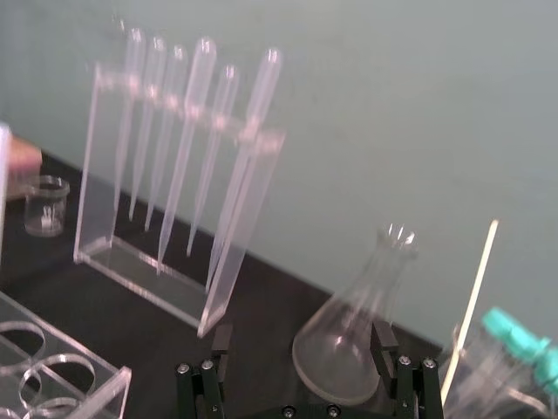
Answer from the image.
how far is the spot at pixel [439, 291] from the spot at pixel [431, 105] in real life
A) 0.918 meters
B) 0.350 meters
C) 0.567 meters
B
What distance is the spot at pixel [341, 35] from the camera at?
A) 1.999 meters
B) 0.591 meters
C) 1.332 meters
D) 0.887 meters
B
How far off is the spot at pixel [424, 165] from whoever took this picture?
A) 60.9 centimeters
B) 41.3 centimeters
A
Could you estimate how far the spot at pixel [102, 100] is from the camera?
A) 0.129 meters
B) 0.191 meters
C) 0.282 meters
C
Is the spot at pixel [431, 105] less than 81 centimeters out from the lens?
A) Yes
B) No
A
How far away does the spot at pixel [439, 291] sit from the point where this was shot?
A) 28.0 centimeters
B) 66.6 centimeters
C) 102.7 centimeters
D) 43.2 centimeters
B
